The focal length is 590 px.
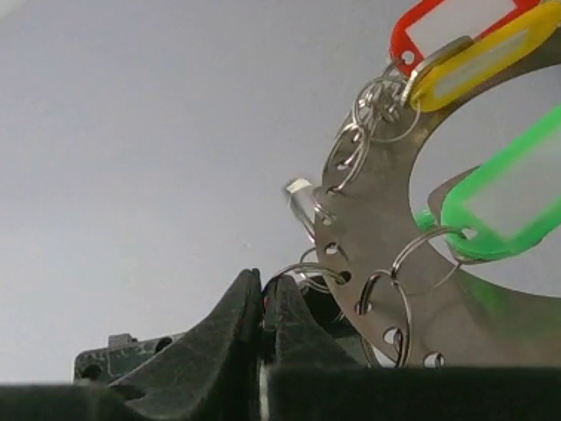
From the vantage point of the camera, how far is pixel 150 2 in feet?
2.44

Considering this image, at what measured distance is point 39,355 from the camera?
752mm

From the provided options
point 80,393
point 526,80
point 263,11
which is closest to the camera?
point 80,393

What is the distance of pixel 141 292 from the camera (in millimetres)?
733

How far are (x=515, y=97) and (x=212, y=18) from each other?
1.242 ft

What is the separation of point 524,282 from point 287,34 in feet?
1.34

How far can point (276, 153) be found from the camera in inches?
28.10

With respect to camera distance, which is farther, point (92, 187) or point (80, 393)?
point (92, 187)

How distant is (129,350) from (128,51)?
60.4 centimetres

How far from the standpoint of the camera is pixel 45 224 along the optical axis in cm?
75.5

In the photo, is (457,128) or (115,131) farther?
(115,131)

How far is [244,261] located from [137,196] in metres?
0.16

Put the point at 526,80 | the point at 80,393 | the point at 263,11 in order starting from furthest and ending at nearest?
the point at 263,11 > the point at 526,80 > the point at 80,393

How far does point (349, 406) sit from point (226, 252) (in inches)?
27.07

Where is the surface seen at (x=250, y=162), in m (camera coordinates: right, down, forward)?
(-0.037, -0.059, 0.718)

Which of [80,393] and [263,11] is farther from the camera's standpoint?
[263,11]

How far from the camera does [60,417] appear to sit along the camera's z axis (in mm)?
33

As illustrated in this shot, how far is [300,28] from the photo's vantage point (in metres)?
0.72

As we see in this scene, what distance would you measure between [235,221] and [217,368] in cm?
63.7

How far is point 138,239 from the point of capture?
735 millimetres

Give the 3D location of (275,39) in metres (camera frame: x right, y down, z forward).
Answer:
(-0.006, -0.211, 0.720)

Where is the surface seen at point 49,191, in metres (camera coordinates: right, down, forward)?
(-0.297, -0.024, 0.755)

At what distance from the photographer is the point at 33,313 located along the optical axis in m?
0.76
